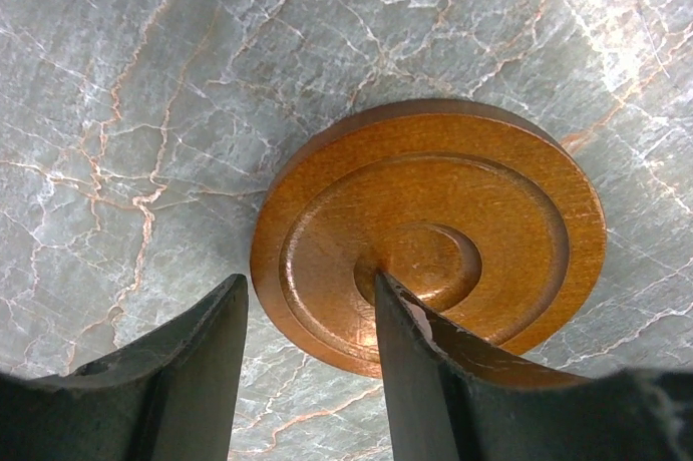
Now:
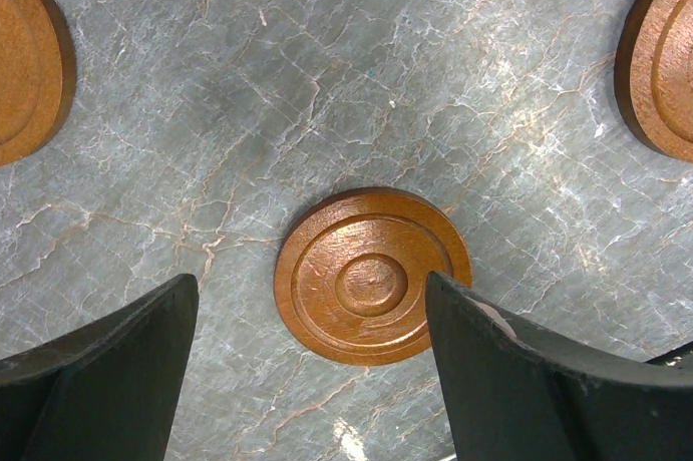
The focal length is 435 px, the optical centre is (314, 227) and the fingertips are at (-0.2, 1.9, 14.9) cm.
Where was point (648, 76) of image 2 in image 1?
out of view
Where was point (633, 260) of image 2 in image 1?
out of view
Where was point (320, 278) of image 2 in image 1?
[329, 259]
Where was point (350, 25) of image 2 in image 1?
out of view
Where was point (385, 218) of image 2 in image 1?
[451, 163]
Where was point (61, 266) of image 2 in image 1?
out of view
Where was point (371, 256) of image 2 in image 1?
[418, 226]
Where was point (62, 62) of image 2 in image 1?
out of view
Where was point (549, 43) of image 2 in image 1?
out of view
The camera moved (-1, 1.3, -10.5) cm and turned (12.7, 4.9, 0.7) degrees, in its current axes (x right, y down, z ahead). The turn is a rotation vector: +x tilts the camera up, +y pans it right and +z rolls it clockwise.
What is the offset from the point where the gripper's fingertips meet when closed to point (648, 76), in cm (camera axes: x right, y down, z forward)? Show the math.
In image 1: out of view, so can't triangulate
Depth ~ 19.7 cm
Right of the camera ~ 15.3 cm
Down from the camera ~ -7.0 cm
Offset = (right, down, depth) - fingertips = (15.3, -7.0, 19.7) - (-0.2, 1.9, 14.9) = (15.5, -8.9, 4.8) cm
Would closing now pinch that exact spot? no
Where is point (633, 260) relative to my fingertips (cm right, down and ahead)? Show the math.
In image 1: out of view, so can't triangulate
Depth ~ 24.6 cm
Right of the camera ~ 18.3 cm
Down from the camera ~ 1.8 cm
Offset = (right, down, depth) - fingertips = (18.3, 1.8, 24.6) - (-0.2, 1.9, 14.9) = (18.5, -0.1, 9.7) cm
Would closing now pinch that exact spot? no
